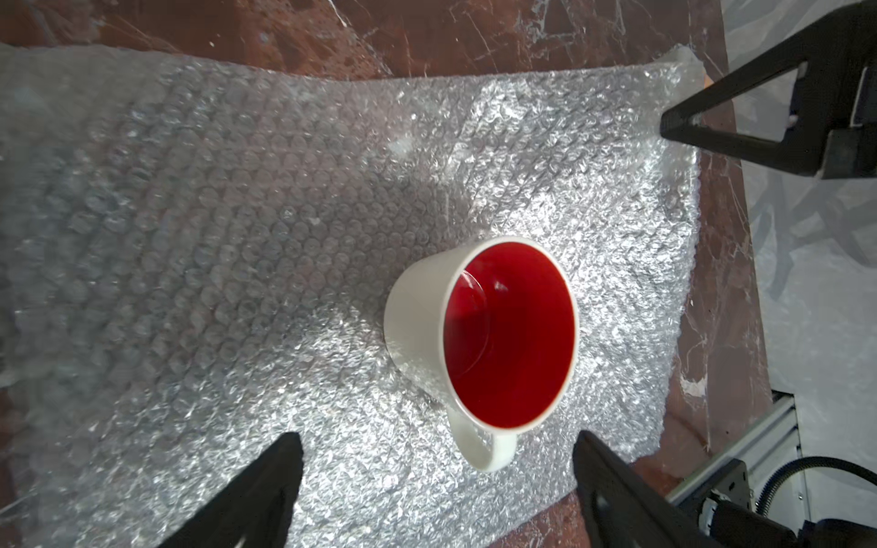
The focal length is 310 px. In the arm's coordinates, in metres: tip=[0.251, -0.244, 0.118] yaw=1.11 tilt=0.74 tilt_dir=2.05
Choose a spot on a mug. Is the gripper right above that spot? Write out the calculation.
Mug: pixel (507, 332)
Where the gripper would land: (353, 377)
Offset right in the image ≈ 0.091 m
Offset up in the image ≈ 0.024 m
Image right, in the arm's axes = (cos(yaw), sin(yaw)) = (cos(1.11), sin(1.11)) = (0.445, 0.896)
Image up, in the arm's axes = (-sin(yaw), cos(yaw)) = (-0.896, 0.445)
Move = offset right × image right + offset up × image up = 0.091 × (0.445, 0.896) + 0.024 × (-0.896, 0.445) = (0.019, 0.092) m
Goal = tip + move = (0.251, -0.244) + (0.019, 0.092) = (0.270, -0.152) m
Distance to move = √(0.019² + 0.092²) = 0.094 m
Lined up (within 0.02 m)? 0.094 ≥ 0.02, so no
